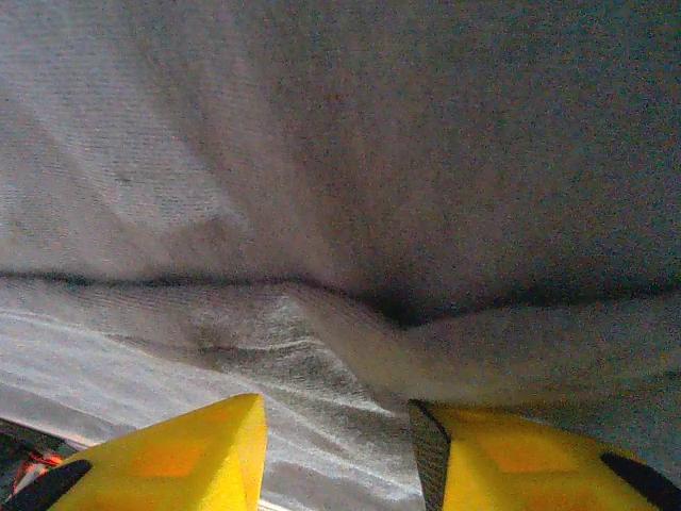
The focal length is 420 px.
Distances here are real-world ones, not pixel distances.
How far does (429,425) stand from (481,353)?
20 mm

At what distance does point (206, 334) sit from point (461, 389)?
62mm

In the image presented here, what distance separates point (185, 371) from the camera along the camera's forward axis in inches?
5.06

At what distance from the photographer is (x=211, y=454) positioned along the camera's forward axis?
0.065m

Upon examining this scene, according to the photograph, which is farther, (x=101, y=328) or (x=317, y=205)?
(x=101, y=328)

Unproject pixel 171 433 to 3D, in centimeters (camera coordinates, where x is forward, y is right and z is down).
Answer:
(7.1, -2.8, 3.0)

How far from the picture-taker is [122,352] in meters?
0.136

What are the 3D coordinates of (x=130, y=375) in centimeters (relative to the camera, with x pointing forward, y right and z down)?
(15.3, -7.6, 4.4)

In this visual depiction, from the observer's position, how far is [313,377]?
0.321 feet

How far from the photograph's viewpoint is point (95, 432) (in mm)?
258

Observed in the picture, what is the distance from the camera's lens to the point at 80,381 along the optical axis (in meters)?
0.184

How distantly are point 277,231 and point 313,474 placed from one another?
13.5 cm

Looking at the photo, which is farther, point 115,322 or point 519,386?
point 115,322

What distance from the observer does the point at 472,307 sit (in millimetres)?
72

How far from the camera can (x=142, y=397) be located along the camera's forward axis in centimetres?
17.0

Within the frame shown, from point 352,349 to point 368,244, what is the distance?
0.028 m

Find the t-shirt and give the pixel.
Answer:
(372, 160)

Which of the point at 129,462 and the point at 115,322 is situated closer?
the point at 129,462
